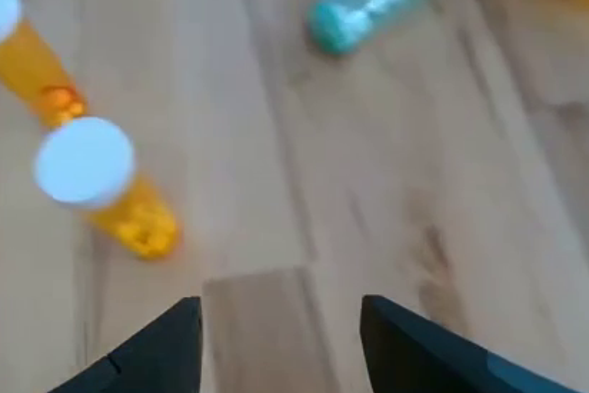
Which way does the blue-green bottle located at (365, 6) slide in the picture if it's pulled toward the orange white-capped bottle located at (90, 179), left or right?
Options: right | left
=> left
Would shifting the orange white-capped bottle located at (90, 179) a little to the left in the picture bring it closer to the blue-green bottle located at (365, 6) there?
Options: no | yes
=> no
